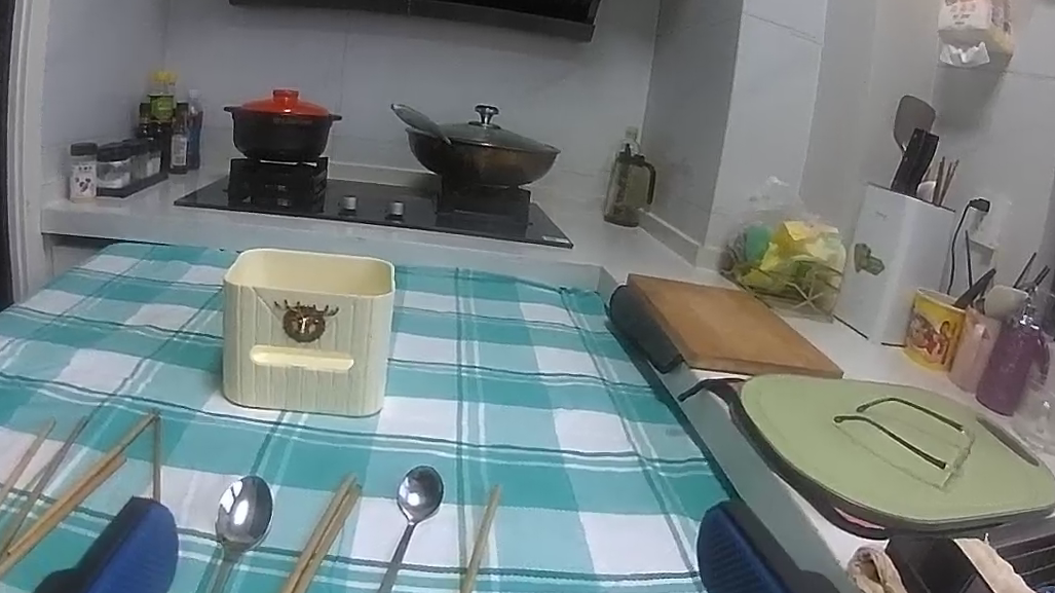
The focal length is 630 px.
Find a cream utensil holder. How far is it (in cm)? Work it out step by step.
Location: (305, 320)
Endpoints: (224, 324), (390, 339)
Size in the image = sqrt((390 - 224)^2 + (339 - 324)^2) = 167 px
True size ≈ 15.4 cm
Distance = focal length * true size / size in the image = 630 * 15.4 / 167 = 58.1 cm
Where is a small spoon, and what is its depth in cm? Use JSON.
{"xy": [249, 501], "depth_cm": 42.4}
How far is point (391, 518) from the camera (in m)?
0.463
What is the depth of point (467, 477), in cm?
52.8
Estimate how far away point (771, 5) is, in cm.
95.6
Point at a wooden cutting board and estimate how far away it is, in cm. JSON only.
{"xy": [722, 329], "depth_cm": 73.6}
